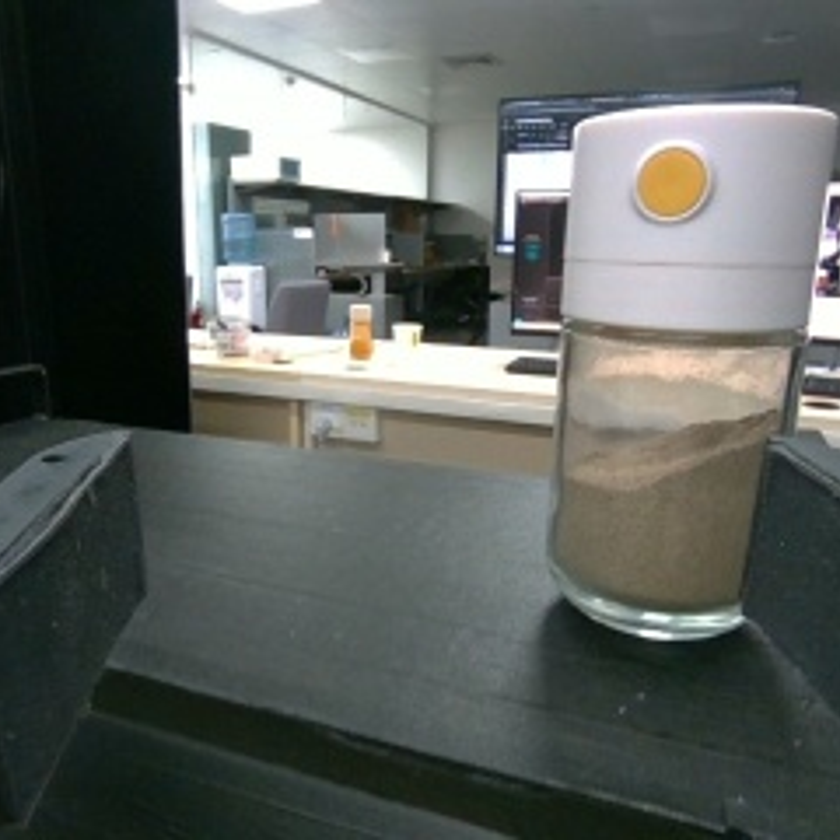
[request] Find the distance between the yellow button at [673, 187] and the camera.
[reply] 15.9 centimetres
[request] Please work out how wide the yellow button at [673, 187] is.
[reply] 1.4 centimetres
